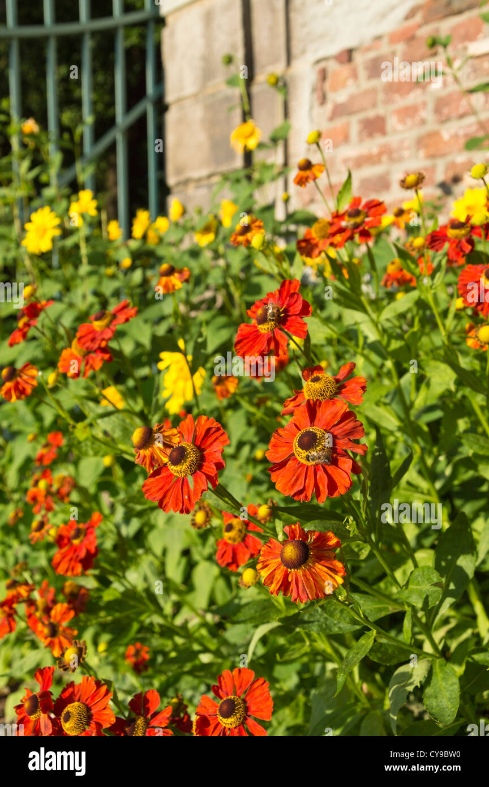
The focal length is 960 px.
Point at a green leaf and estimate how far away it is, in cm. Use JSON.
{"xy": [354, 658], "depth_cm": 53.4}
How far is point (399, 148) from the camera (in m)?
1.039
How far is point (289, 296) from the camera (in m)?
0.563
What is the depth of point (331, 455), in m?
0.496
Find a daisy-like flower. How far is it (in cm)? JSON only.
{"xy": [189, 466], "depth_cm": 51.6}
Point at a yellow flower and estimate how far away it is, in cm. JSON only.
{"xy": [179, 379], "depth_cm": 78.9}
